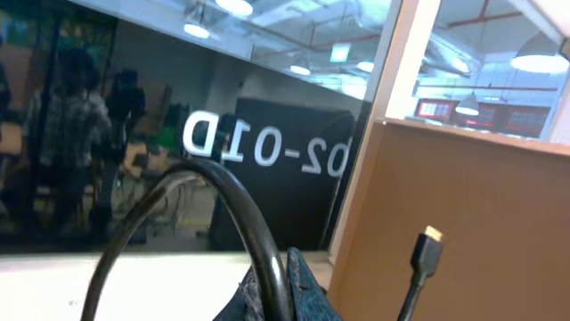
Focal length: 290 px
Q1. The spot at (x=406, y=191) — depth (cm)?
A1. 64.2 cm

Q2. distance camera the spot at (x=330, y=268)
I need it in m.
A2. 0.800 m

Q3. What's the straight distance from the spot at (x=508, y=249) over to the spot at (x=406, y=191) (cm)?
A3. 21.2 cm

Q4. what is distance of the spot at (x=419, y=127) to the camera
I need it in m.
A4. 0.626 m

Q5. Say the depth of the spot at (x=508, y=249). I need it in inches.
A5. 18.4 in

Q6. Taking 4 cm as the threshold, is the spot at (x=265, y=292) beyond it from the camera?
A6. yes

